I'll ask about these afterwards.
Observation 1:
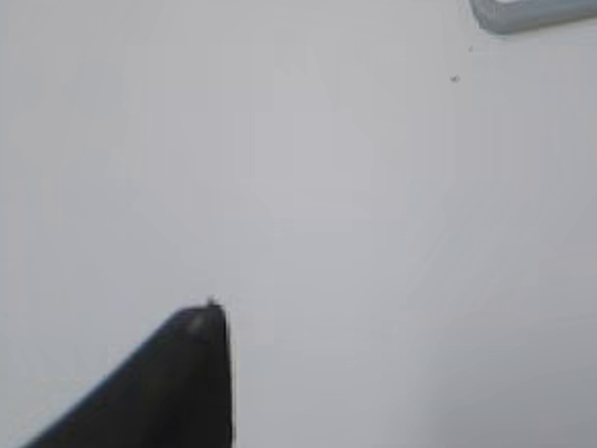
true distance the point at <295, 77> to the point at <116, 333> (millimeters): 107
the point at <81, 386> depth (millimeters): 357
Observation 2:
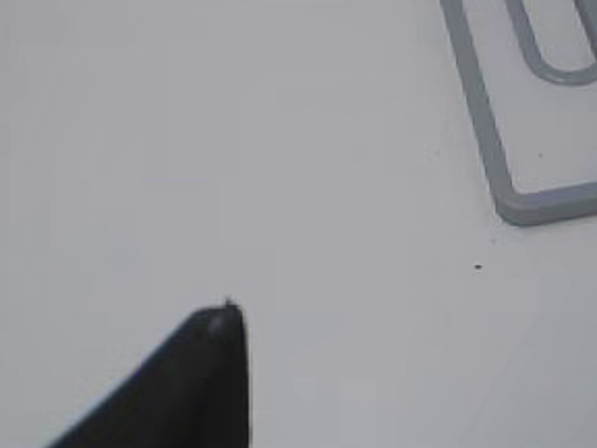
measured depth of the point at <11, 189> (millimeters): 437
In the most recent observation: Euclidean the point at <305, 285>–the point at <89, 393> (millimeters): 84
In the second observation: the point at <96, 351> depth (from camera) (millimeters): 390
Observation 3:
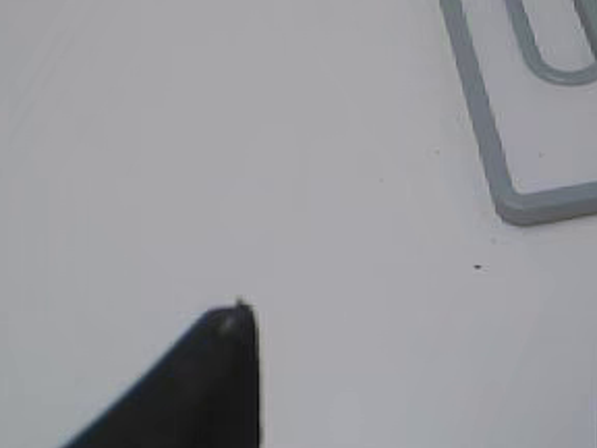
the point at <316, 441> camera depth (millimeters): 357
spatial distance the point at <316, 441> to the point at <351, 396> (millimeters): 19
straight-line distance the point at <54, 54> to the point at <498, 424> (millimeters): 263
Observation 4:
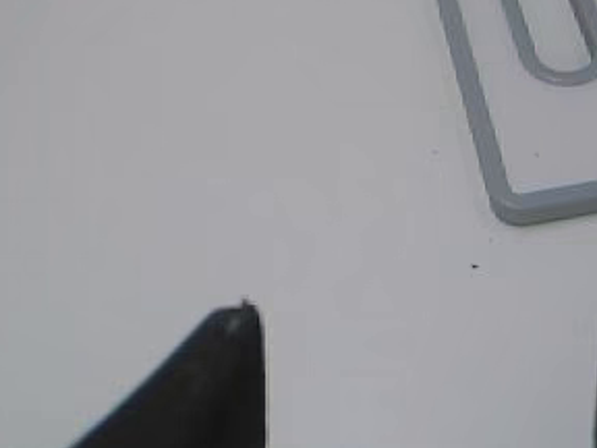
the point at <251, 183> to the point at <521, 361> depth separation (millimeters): 61
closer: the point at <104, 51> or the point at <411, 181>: point at <411, 181>
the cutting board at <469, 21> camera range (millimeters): 441
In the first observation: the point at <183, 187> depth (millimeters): 366
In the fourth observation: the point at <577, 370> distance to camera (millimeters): 354
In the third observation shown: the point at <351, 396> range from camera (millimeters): 363
